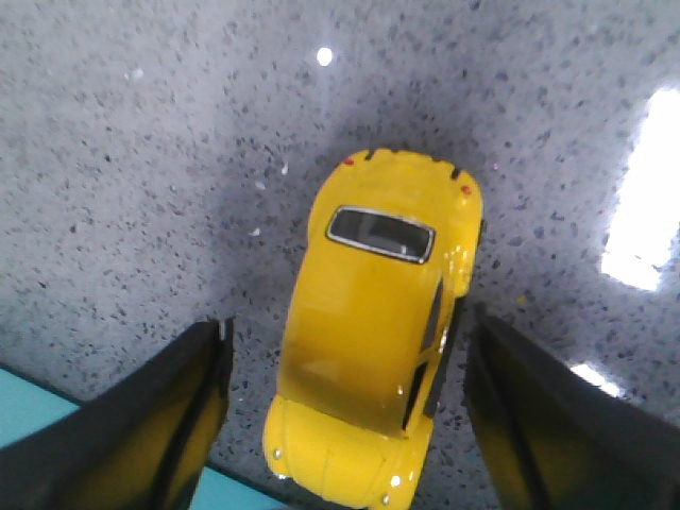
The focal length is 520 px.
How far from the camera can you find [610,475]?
0.212 ft

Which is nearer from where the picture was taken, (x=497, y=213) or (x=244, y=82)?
(x=497, y=213)

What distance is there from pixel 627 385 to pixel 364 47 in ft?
0.394

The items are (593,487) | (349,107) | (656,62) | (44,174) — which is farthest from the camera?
(44,174)

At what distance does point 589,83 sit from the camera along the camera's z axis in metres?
0.138

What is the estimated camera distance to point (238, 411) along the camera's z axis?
0.182 meters

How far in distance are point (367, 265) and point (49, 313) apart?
0.148m

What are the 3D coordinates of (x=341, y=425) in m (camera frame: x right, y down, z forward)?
(0.000, 0.051, 0.138)

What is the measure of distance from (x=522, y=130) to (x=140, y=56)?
0.128 metres

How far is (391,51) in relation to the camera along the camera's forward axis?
0.153 metres

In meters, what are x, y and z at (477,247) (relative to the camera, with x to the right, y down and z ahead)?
(0.039, 0.004, 0.150)

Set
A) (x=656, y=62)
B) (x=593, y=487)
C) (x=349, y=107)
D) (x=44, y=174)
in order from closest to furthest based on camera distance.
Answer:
(x=593, y=487) < (x=656, y=62) < (x=349, y=107) < (x=44, y=174)

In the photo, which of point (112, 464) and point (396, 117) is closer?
point (112, 464)

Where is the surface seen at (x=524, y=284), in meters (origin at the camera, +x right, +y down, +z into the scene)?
(0.052, 0.015, 0.148)

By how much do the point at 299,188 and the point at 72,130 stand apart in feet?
0.303

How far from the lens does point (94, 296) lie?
0.198 meters

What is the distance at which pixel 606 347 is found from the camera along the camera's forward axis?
0.469ft

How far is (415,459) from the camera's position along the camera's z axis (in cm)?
14.2

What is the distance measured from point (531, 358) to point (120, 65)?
0.541ft

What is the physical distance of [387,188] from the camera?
131 mm

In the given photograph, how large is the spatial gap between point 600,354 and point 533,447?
0.070 metres

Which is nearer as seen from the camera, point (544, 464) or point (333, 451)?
point (544, 464)

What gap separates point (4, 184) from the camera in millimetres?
207
